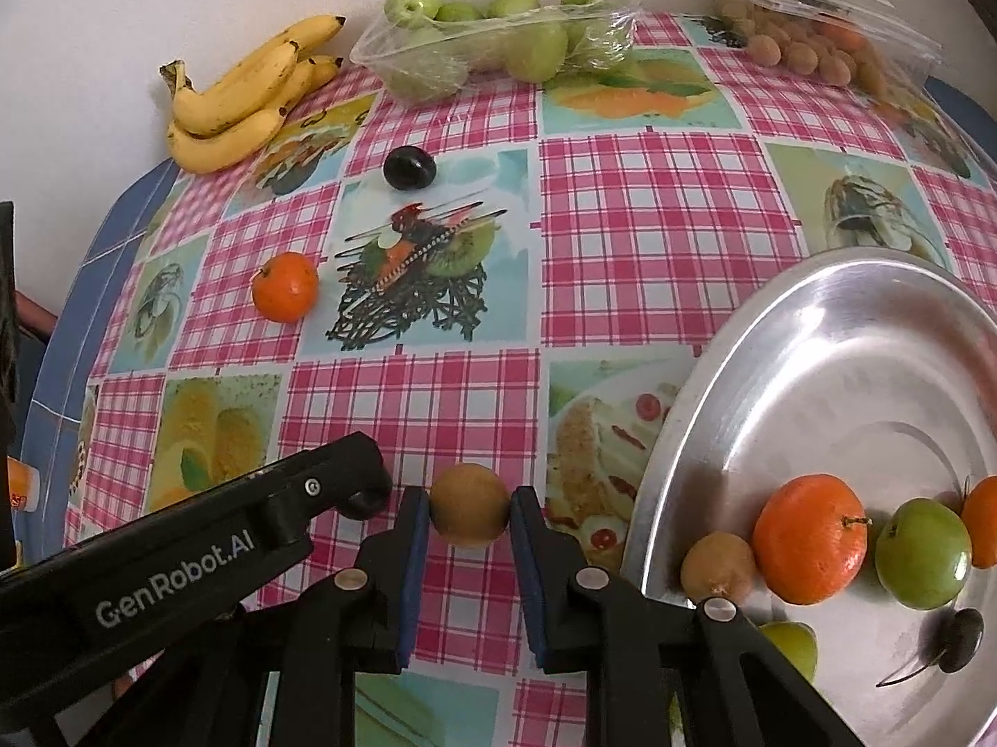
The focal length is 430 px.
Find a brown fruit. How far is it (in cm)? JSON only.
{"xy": [720, 566], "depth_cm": 10.0}
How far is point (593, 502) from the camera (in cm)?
14.0
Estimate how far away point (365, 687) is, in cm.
13.9
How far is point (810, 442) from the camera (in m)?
0.117
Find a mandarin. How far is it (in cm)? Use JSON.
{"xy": [810, 542], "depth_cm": 8.3}
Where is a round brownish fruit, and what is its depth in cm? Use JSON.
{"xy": [470, 517], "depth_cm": 12.2}
